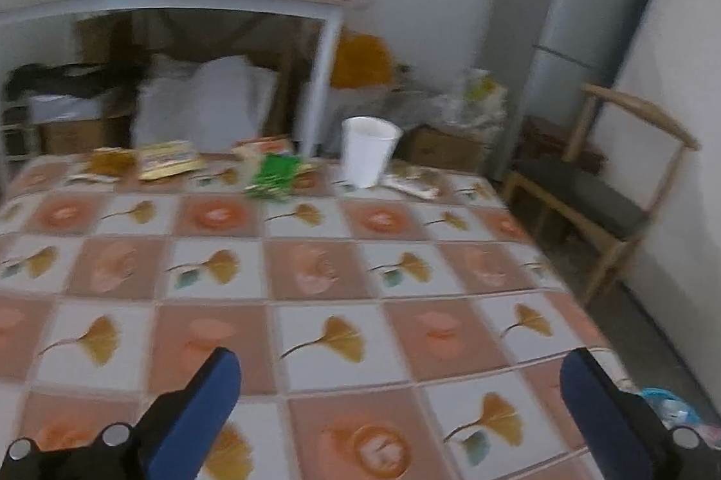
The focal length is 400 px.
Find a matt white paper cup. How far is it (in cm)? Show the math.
Position in the image: (368, 151)
Endpoints: (341, 151), (392, 154)
Size in the image = sqrt((392 - 341)**2 + (154 - 151)**2) = 51 px
True size ~ 7.0 cm
Distance from the camera = focal length * true size / size in the image = 400 * 7.0 / 51 = 54.9 cm
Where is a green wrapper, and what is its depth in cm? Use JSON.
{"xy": [275, 177], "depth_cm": 46.8}
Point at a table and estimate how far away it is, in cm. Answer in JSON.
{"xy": [280, 302], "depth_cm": 32.9}
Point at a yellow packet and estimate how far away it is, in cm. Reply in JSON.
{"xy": [168, 160], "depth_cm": 45.0}
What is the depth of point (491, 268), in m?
0.45
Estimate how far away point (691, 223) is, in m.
1.14
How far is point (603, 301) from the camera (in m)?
1.33
